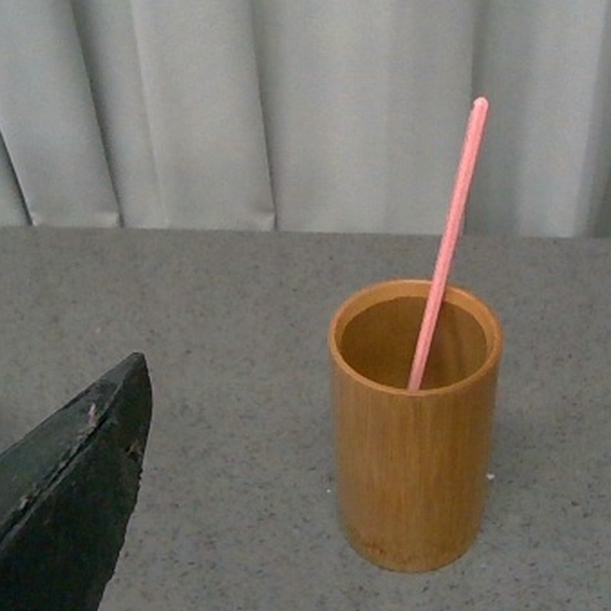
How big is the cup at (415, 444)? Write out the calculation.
Actual size ≈ 14.8 cm
Opposite edges: (415, 281), (415, 570)
Size in pixels = 570 - 281 = 289 px
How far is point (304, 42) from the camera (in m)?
0.58
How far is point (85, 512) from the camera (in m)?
0.08
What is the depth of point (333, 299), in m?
0.56
